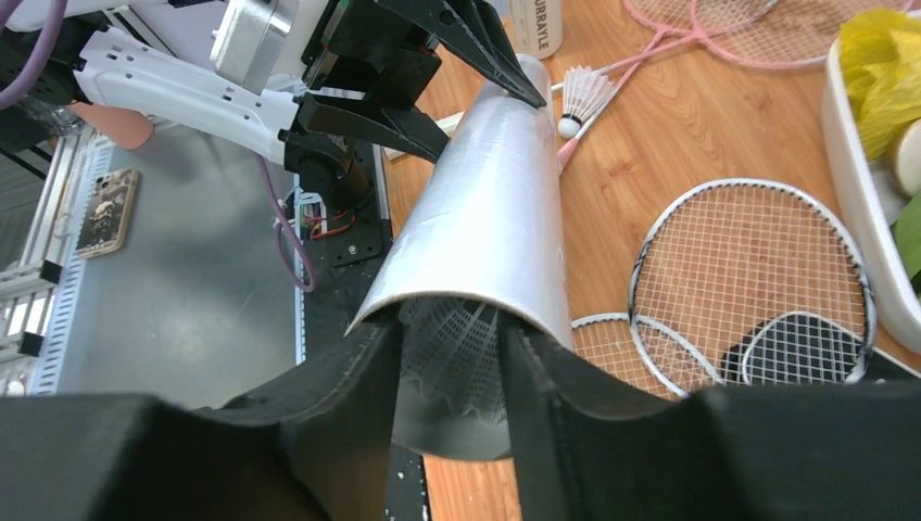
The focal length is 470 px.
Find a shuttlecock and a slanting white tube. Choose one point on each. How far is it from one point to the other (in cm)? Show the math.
Shuttlecock: at (587, 86), depth ≈ 54.9 cm
Slanting white tube: at (478, 249), depth ≈ 13.7 cm
Offset in the image plane ≈ 25.0 cm
Depth offset = 54.9 - 13.7 = 41.2 cm
Straight-line distance = √(offset in the image plane² + depth offset²) = √(25.0² + 41.2²) = 48.2 cm
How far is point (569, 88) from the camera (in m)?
0.560
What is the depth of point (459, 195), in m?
0.169
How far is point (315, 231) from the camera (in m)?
0.599
